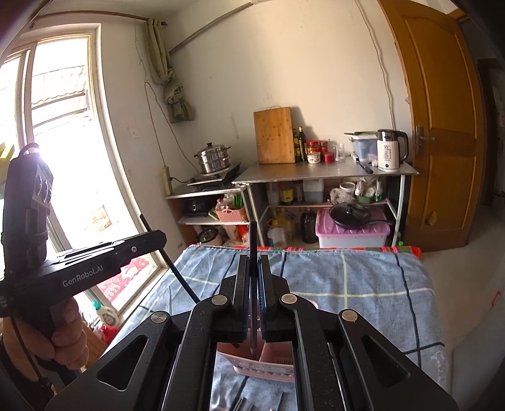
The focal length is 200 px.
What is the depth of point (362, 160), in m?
1.14
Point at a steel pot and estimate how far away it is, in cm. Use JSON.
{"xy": [213, 157], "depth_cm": 139.9}
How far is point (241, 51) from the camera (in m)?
1.20
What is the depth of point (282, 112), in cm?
133.3
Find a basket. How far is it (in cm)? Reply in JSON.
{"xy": [227, 216], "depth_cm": 142.0}
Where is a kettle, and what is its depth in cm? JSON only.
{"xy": [388, 146], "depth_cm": 84.0}
